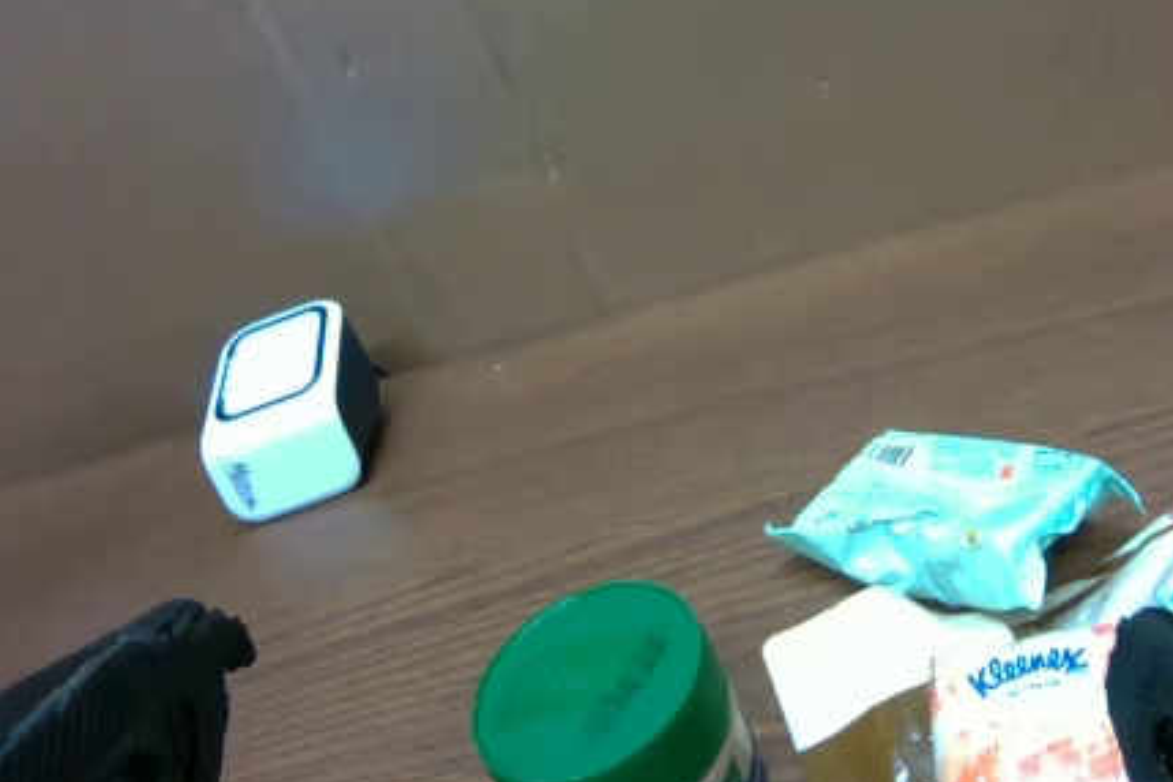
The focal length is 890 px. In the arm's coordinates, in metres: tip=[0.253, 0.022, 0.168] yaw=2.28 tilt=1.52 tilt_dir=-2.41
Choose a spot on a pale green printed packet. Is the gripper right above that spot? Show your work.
Pale green printed packet: at (936, 518)
Where the gripper would land: below the picture
Gap right in the picture ≈ 0.039 m
Gap up in the picture ≈ 0.182 m
Picture right, in the arm's axes = (cos(yaw), sin(yaw)) = (cos(2.28), sin(2.28)) = (-0.651, 0.759)
Picture up, in the arm's axes = (-sin(yaw), cos(yaw)) = (-0.759, -0.651)
Move = gap right × picture right + gap up × picture up = 0.039 × (-0.651, 0.759) + 0.182 × (-0.759, -0.651) = (-0.164, -0.089) m
Goal = tip + move = (0.253, 0.022) + (-0.164, -0.089) = (0.089, -0.067) m
Distance to move = √((-0.164)² + (-0.089)²) = 0.187 m
Lined up (within 0.02 m)? 0.187 ≥ 0.02, so no
